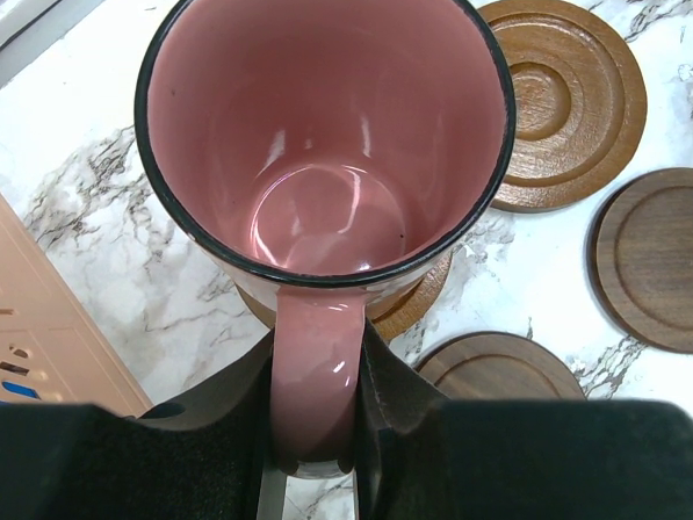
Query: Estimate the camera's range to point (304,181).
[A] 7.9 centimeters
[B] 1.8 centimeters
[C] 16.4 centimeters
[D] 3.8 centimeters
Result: [C]
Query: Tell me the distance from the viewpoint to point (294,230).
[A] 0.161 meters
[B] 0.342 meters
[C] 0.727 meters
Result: [A]
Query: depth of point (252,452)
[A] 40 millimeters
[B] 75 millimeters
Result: [B]
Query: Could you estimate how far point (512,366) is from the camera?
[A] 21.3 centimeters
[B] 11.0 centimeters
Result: [A]
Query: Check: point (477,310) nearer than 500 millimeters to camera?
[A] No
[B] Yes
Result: [B]
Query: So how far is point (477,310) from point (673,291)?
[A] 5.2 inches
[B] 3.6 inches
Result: [B]
